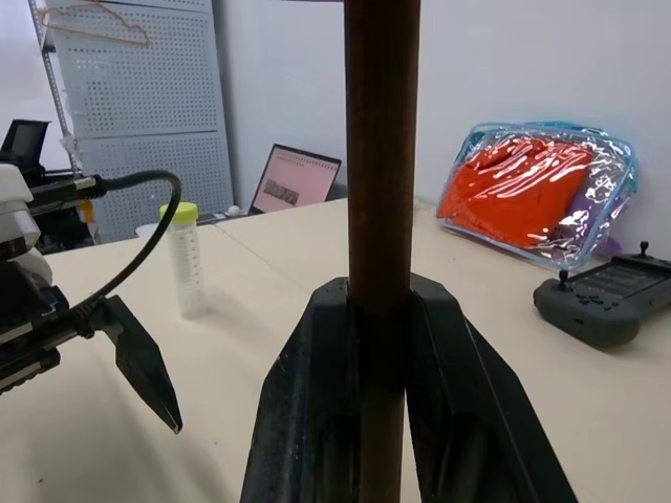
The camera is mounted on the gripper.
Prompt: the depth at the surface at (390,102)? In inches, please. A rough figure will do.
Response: 3in

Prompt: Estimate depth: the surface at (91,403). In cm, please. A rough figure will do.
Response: 31cm

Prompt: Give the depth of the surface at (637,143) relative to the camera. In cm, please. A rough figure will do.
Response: 53cm

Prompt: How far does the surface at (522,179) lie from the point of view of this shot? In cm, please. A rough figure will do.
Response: 60cm

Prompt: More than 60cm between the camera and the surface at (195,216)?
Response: no

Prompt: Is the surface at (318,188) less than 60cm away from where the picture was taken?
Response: no

